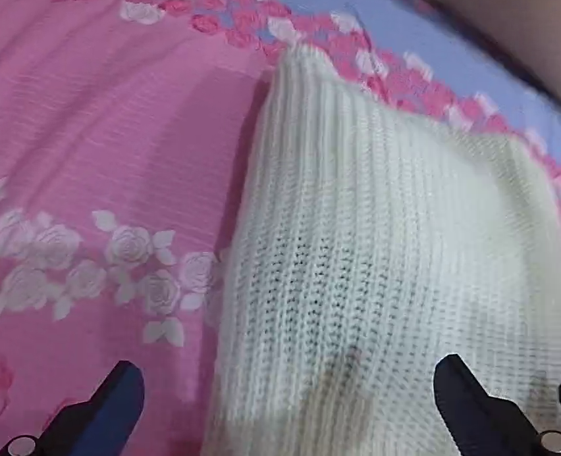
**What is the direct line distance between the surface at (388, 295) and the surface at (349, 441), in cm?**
6.4cm

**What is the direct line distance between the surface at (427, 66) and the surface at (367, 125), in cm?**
26.9cm

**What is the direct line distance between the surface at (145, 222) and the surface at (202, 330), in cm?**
6.5cm

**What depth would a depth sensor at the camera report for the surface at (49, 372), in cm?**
15.7cm

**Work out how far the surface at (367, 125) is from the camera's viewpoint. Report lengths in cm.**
20.8cm

